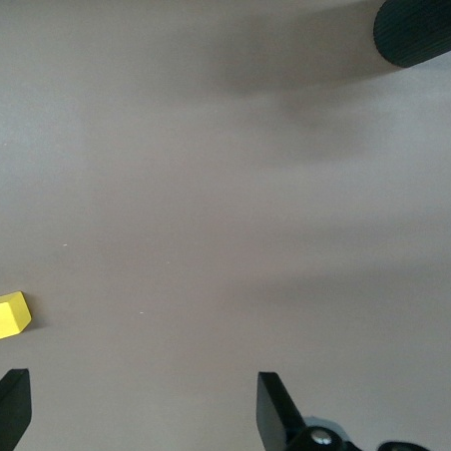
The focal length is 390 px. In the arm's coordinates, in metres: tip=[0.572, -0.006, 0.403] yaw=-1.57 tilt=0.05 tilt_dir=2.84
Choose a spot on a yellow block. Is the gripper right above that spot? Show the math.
Yellow block: pixel (5, 314)
Spot straight below the gripper: (167, 236)
Offset right in the image ≈ -0.222 m
Offset up in the image ≈ -0.099 m
Image right, in the arm's axes = (cos(yaw), sin(yaw)) = (cos(-1.57), sin(-1.57)) = (0.001, -1.000)
Image up, in the arm's axes = (-sin(yaw), cos(yaw)) = (1.000, 0.001)
Move = offset right · image right + offset up · image up = -0.222 · (0.001, -1.000) + (-0.099) · (1.000, 0.001) = (-0.099, 0.222) m
Goal = tip + move = (0.572, -0.006) + (-0.099, 0.222) = (0.473, 0.216) m
Distance to move = √((-0.099)² + 0.222²) = 0.243 m
Lined up (within 0.02 m)? 0.243 ≥ 0.02, so no
